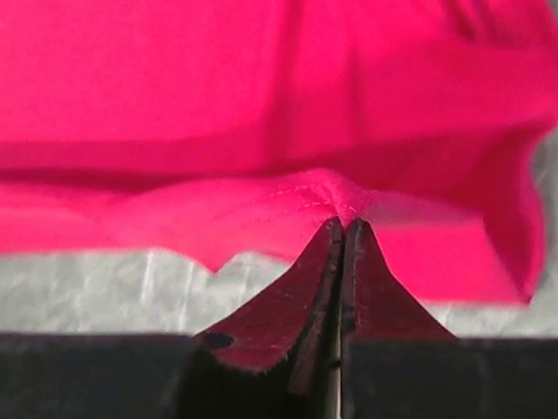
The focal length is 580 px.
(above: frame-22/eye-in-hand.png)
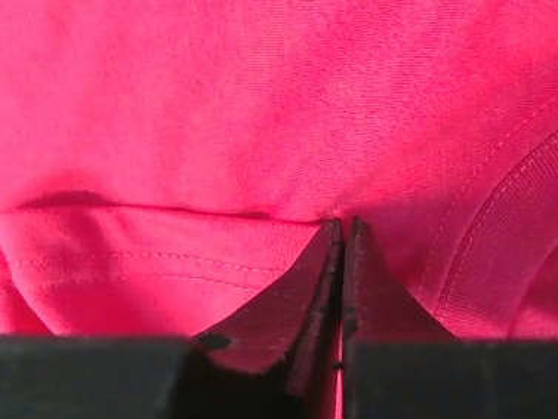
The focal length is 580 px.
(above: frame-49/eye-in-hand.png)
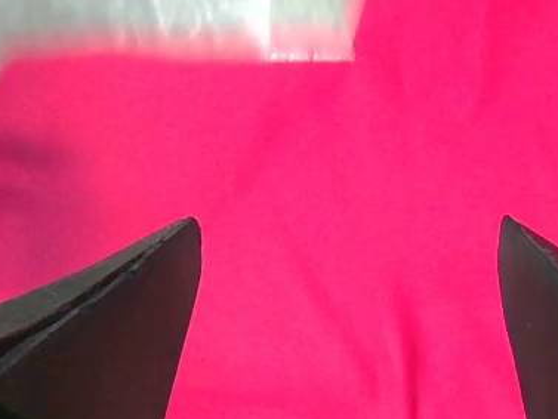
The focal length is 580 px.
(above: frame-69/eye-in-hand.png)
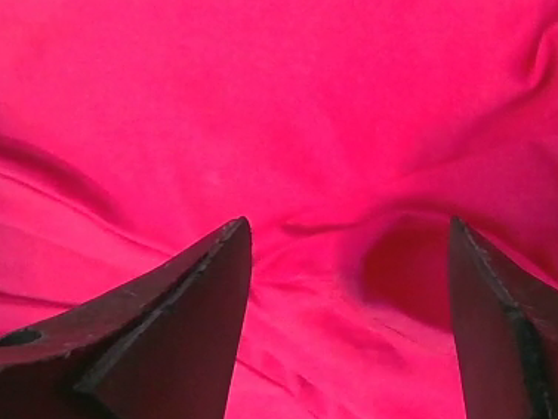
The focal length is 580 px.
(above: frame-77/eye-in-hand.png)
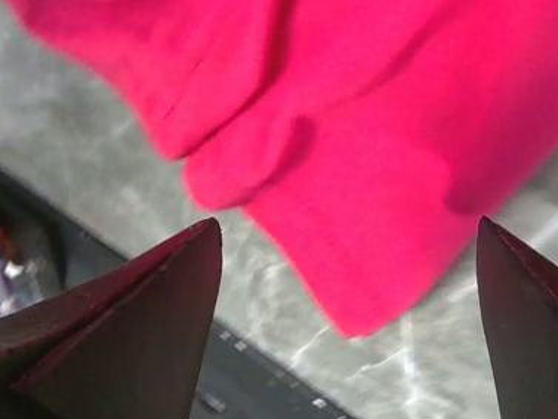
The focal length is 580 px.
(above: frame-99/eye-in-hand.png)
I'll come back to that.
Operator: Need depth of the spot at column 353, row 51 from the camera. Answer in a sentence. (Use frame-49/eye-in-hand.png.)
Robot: The spot at column 353, row 51 is at a depth of 13.1 cm.
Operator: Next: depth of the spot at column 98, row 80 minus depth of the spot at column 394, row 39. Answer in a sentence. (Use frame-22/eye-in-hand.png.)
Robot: The depth of the spot at column 98, row 80 exceeds that of the spot at column 394, row 39 by 8.3 cm.
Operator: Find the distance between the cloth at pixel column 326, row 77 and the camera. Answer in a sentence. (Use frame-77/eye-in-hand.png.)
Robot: From where the picture was taken, the cloth at pixel column 326, row 77 is about 19.3 cm away.
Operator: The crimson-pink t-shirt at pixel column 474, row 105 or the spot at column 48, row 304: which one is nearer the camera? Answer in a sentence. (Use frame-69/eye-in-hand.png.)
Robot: The nearer to the camera, of the crimson-pink t-shirt at pixel column 474, row 105 and the spot at column 48, row 304, is the spot at column 48, row 304.
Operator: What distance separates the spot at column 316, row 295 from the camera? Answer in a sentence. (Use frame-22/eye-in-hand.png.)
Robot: The spot at column 316, row 295 is at a depth of 9.5 cm.
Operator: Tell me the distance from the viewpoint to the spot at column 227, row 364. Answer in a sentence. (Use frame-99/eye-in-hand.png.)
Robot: The spot at column 227, row 364 has a depth from the camera of 33.9 cm.
